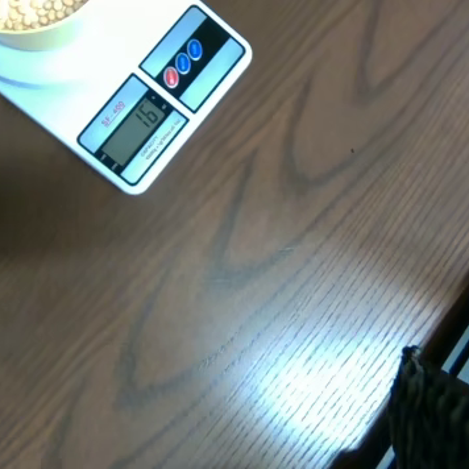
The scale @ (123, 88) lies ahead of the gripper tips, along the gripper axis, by 26.3 cm.
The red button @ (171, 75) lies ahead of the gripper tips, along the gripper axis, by 27.4 cm.
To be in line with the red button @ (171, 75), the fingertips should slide 1.5 cm left.
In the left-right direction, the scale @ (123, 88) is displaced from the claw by 5.2 cm left.
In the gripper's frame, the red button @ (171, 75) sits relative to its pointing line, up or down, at 3.6 cm up.
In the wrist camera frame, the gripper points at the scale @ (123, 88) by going up.
